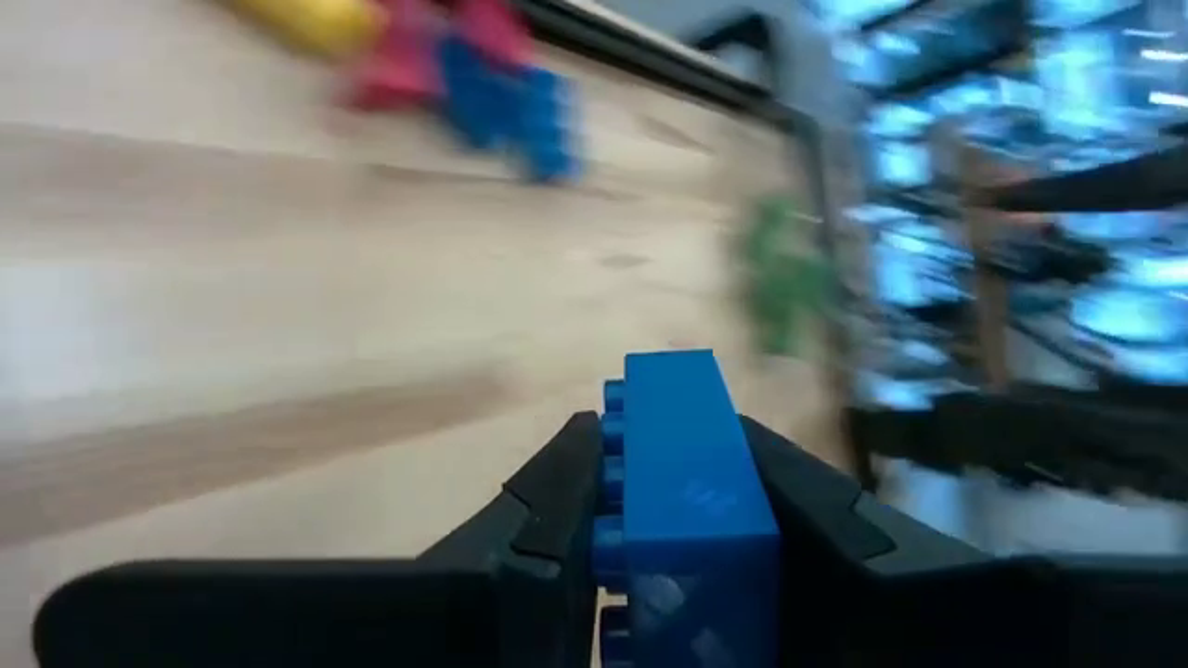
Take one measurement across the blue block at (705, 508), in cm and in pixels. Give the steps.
True span ~ 1.8 cm
Opposite edges: (620, 508), (771, 508)
Apparent span = 771 - 620 = 151 px
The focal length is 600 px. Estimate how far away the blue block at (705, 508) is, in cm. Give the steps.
Distance from the camera = focal length * true span / apparent span = 600 * 1.8 / 151 = 7.2 cm
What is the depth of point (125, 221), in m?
0.206
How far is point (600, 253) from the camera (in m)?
0.407
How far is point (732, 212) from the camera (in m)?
0.563
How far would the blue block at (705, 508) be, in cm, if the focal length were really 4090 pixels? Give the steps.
Distance from the camera = focal length * true span / apparent span = 4090 * 1.8 / 151 = 48.8 cm
